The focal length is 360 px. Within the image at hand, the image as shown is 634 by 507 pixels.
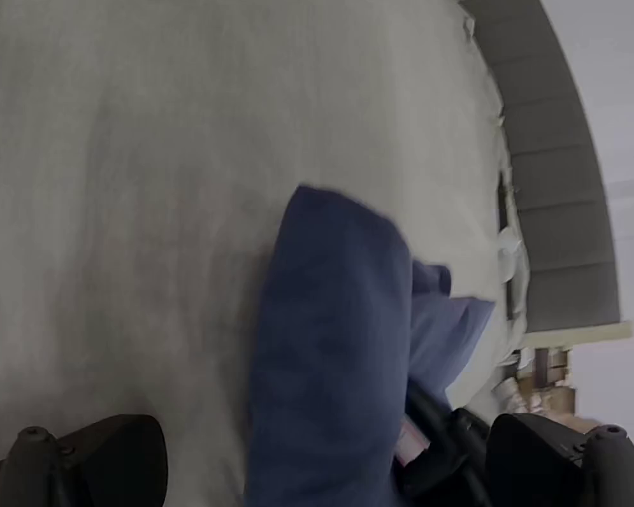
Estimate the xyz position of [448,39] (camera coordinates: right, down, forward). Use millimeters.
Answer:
(251, -414, 586)

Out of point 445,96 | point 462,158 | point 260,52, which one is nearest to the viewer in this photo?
point 260,52

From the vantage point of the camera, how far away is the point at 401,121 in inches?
11.15

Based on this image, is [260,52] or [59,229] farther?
[260,52]

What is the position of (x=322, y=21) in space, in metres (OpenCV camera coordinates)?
(0.002, -0.138, 0.186)

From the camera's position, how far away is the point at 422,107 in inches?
13.68

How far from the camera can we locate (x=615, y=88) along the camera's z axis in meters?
1.53

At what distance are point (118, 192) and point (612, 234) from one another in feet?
3.36

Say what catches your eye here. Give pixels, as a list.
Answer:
- shirt [324,355]

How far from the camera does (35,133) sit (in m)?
0.07

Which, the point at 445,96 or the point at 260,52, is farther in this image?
the point at 445,96

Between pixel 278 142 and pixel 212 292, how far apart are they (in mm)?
70

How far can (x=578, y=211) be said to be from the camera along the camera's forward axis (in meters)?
0.77

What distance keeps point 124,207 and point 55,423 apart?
5.9cm

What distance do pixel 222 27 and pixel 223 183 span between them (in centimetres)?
6.4

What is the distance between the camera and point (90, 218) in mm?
81

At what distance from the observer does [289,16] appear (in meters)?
0.16

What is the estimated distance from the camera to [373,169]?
22.5 centimetres
